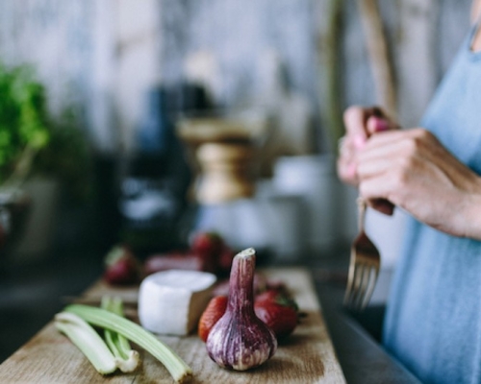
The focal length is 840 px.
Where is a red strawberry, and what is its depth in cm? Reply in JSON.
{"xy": [277, 312], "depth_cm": 70.2}
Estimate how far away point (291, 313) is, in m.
0.71
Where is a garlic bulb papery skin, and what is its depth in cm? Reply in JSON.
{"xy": [240, 323], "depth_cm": 63.4}
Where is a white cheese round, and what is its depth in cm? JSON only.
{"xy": [174, 300], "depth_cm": 71.8}
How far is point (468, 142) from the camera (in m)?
0.71
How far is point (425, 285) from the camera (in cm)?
73.4
